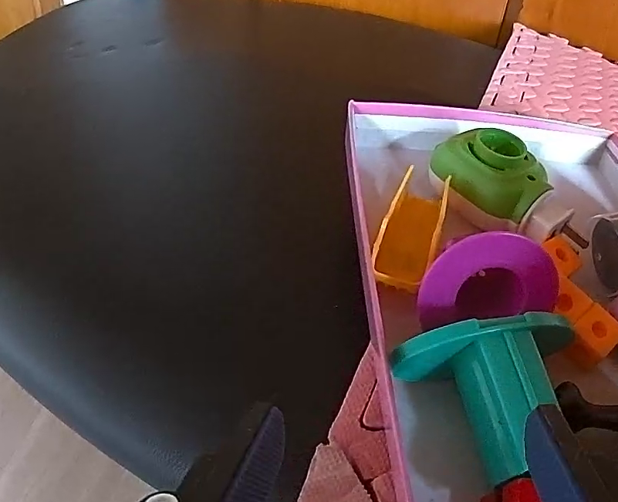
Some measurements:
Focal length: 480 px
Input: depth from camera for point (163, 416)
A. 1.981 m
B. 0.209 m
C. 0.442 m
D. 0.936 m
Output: B.
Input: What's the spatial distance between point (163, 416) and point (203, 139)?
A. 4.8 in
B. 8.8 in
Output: B.
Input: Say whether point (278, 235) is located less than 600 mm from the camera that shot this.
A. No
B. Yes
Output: B.
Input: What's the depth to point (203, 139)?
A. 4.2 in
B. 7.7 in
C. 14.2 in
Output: C.
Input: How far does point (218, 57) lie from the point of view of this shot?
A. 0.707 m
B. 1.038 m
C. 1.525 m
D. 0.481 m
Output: D.
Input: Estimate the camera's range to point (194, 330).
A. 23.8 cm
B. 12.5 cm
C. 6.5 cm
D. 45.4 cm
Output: A.
